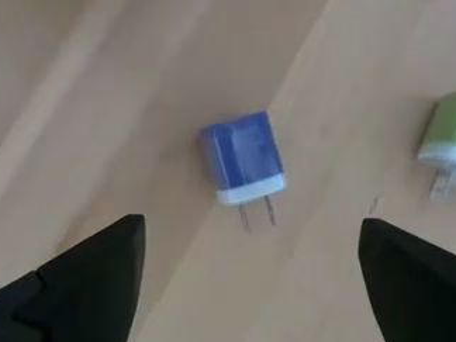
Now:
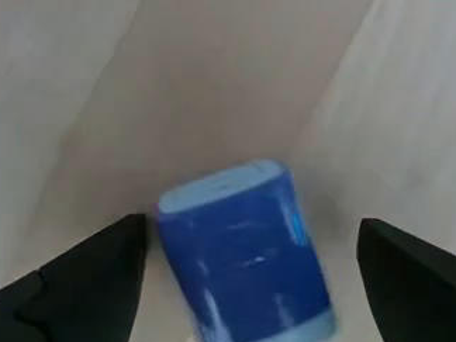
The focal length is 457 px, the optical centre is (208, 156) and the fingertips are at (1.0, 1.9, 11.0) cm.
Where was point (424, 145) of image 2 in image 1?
[327, 116]
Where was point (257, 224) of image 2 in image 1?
[250, 130]
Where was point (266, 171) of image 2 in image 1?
[253, 113]
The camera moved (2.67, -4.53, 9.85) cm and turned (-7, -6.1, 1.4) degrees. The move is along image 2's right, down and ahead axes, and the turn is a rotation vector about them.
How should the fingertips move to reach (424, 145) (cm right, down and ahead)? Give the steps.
Match in image 1: (327, 116)
Lens distortion: small
Corrected for the turn = (327, 116) rotated by (7, 6.1, -1.4) degrees = (382, 53)
Shift in y = 53 − 145 = -92 px
Pixels from centre = 53 − 156 = -103 px
Depth = (focal length × move down − pixels from centre × move ahead) / shift = (457 × (-4.53) − (-103) × 9.85) / (-92) = (-2070.21 − (-1014.55)) / (-92) = -1055.66 / (-92) = 11.5 cm
Right of the camera = (x − centre x) × depth / focal length = (424 − 208) × 11.5 / 457 = 5.4 cm
Down from the camera = (y − centre y) × depth / focal length = (145 − 156) × 11.5 / 457 = -0.3 cm
From the fingertips = (right, down, depth) − fingertips = (5.4, -0.3, 11.5) − (1.0, 1.9, 11.0) = (4.4, -2.2, 0.5) cm
Between the fingers? no
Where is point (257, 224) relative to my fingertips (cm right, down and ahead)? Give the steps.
Match in image 1: (250, 130)
Lens distortion: small
Corrected for the turn = (250, 130) rotated by (7, 6.1, -1.4) degrees = (299, 71)
Shift in y = 71 − 224 = -153 px
Pixels from centre = 71 − 156 = -85 px
Depth = (focal length × move down − pixels from centre × move ahead) / shift = (457 × (-4.53) − (-85) × 9.85) / (-153) = (-2070.21 − (-837.25)) / (-153) = -1232.96 / (-153) = 8.1 cm
Right of the camera = (x − centre x) × depth / focal length = (257 − 208) × 8.1 / 457 = 0.9 cm
Down from the camera = (y − centre y) × depth / focal length = (224 − 156) × 8.1 / 457 = 1.2 cm
From the fingertips = (right, down, depth) − fingertips = (0.9, 1.2, 8.1) − (1.0, 1.9, 11.0) = (-0.1, -0.7, -2.9) cm
Between the fingers? maybe
